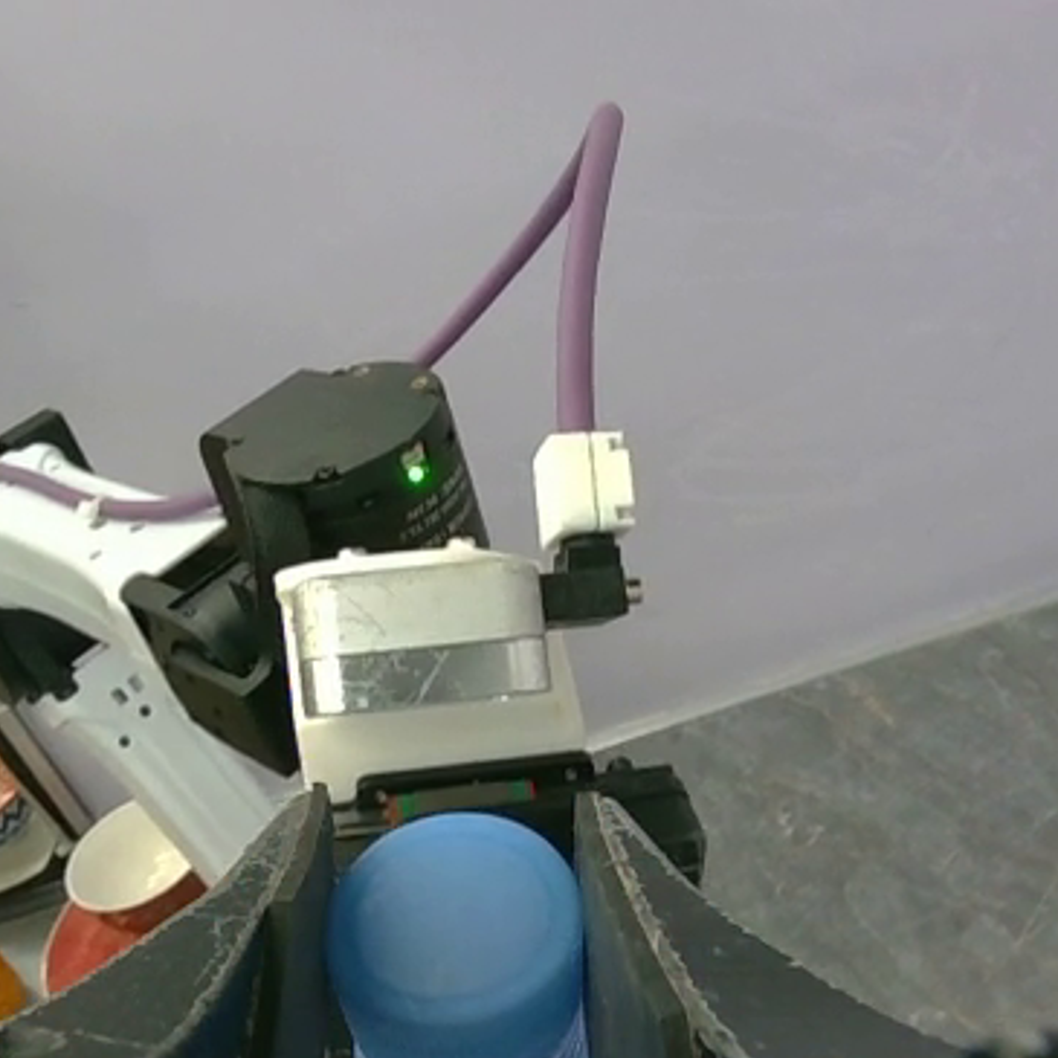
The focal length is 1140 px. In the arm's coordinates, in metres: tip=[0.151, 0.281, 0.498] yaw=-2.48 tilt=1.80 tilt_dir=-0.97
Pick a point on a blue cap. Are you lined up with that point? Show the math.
Blue cap: pixel (456, 957)
Spot straight below the gripper: below the picture
Error right in the picture ~ 0.001 m
Error up in the picture ~ -0.025 m, after correcting for the viewing angle (in raw pixels, the point is above the landing spot)
Picture right, in the arm's axes = (cos(yaw), sin(yaw)) = (cos(-2.48), sin(-2.48)) = (-0.789, -0.614)
Picture up, in the arm's axes = (-sin(yaw), cos(yaw)) = (0.614, -0.789)
Move = error right * picture right + error up * picture up = 0.001 * (-0.789, -0.614) + (-0.025) * (0.614, -0.789) = (-0.016, 0.019) m
New position = tip + move = (0.151, 0.281) + (-0.016, 0.019) = (0.135, 0.300) m
Length of the move = sqrt((-0.016)**2 + 0.019**2) = 0.025 m
Lined up (within 0.02 m)? 0.025 >= 0.02, so no
